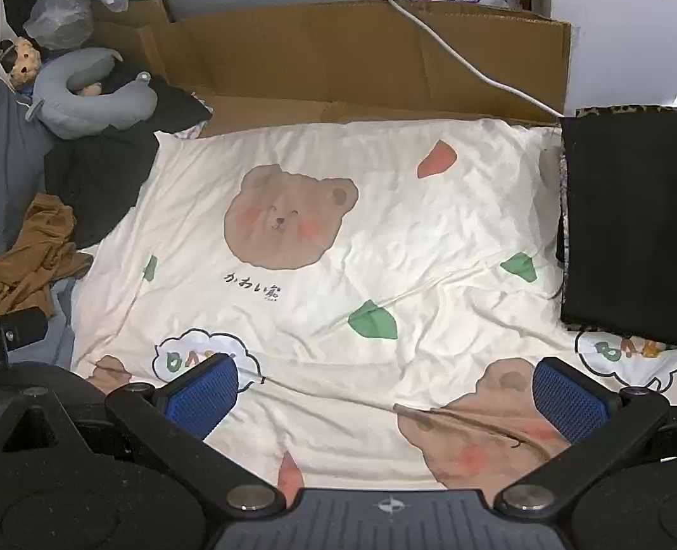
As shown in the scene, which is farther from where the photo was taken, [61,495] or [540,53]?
[540,53]

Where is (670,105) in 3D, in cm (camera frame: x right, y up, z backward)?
(55.6, 28.7, -62.1)

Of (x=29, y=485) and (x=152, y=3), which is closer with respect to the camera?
(x=29, y=485)

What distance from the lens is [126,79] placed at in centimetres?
81.4

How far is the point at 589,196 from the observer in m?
0.536

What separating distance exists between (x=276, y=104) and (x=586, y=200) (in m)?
0.612

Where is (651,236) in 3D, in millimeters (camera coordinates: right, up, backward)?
(388, 46, -498)

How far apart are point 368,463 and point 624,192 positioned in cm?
46.9

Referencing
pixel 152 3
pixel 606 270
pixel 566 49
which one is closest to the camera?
pixel 606 270

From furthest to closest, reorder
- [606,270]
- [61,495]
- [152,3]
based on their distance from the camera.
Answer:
[152,3] → [606,270] → [61,495]

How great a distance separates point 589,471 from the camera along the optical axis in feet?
0.196

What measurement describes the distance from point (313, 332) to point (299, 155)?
1.069 ft

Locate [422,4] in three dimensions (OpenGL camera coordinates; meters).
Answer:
(0.123, 0.427, -0.653)

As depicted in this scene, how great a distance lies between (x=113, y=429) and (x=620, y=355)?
0.585 metres

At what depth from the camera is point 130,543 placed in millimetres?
49

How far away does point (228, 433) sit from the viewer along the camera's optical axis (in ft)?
1.910

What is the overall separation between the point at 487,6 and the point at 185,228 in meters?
0.594

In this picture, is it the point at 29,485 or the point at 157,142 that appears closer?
the point at 29,485

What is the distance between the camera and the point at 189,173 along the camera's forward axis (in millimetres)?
791

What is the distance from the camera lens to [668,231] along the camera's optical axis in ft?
1.626

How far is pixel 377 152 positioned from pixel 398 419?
431mm

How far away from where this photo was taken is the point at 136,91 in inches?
30.03

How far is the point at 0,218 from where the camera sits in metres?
0.687
